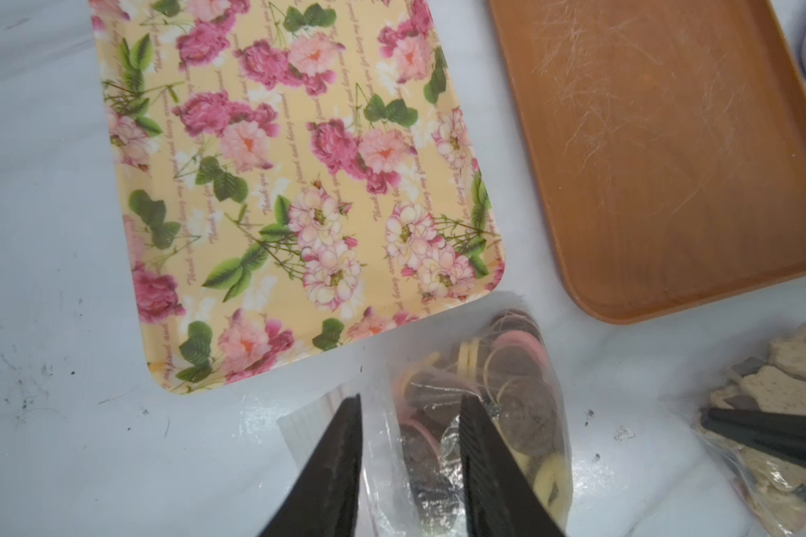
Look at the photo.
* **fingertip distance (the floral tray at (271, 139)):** 0.187 m
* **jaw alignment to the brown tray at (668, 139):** 0.185 m to the right; 0.028 m up
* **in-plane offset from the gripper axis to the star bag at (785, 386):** 0.211 m to the right; 0.076 m down
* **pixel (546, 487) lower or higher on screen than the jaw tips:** lower
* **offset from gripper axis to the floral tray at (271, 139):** 0.091 m to the left; 0.034 m up
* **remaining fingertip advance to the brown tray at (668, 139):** 0.184 m
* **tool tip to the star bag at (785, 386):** 0.235 m
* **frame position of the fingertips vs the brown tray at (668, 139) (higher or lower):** lower
